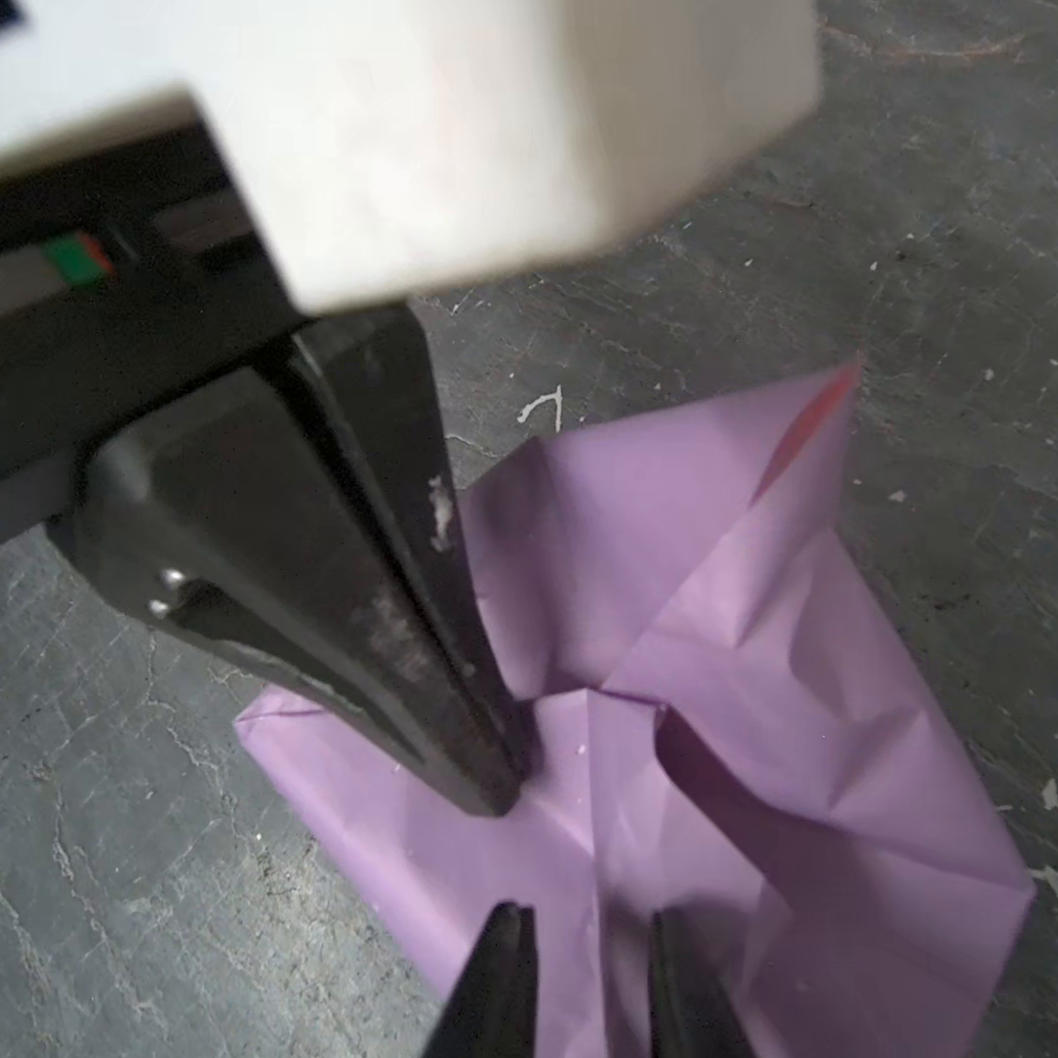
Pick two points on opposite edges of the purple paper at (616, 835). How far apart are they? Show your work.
Real size ≈ 10.0 cm
Endpoints: (380, 917), (947, 722)
Size in the image = √((947 - 380)² + (917 - 722)²) = 600 px
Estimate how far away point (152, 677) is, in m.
0.297
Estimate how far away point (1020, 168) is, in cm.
33.6
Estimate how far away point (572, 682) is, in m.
0.131
